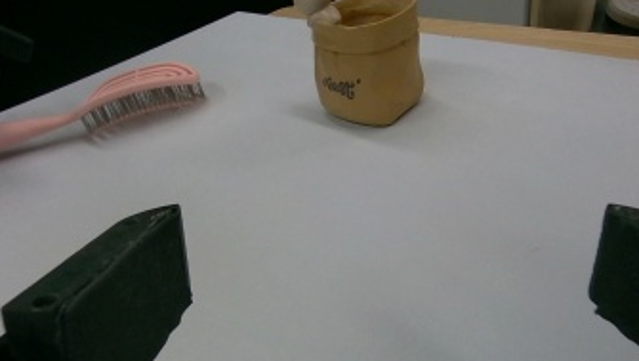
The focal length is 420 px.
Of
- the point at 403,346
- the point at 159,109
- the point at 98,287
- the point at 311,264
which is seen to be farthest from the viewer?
the point at 159,109

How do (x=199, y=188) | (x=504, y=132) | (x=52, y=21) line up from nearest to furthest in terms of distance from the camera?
(x=504, y=132) < (x=199, y=188) < (x=52, y=21)

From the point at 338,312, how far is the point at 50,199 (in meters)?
0.266

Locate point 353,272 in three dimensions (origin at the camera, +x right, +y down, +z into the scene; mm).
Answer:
(18, 46, 208)

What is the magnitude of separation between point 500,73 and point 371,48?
0.133 m

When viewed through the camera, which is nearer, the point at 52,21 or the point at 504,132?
the point at 504,132

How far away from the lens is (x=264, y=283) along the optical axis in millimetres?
216

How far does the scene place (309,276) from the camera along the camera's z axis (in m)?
0.213

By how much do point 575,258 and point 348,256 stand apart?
0.109m

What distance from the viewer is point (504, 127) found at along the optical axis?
0.906 feet

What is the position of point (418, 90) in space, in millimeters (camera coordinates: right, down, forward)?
(76, -69, 314)

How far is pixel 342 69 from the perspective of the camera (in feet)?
0.963

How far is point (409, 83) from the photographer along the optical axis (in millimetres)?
301

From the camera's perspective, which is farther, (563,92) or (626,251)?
(563,92)

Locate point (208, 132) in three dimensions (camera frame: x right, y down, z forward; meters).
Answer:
(-0.095, -0.041, 0.368)

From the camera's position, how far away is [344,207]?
0.817 feet

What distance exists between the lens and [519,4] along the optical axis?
1313 millimetres

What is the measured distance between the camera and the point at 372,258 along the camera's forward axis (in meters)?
0.211

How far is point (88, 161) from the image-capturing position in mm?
375

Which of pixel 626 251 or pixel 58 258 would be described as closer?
pixel 626 251

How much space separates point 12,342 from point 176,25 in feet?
4.925

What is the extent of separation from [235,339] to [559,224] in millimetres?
168

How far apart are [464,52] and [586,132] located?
0.166 m
